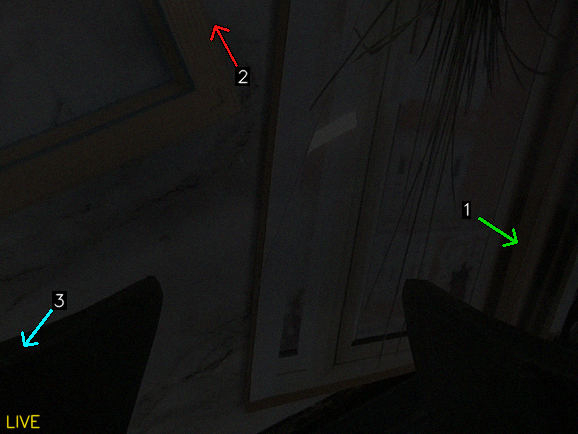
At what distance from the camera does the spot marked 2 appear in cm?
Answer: 17.8
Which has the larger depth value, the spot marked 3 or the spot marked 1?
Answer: spot marked 1
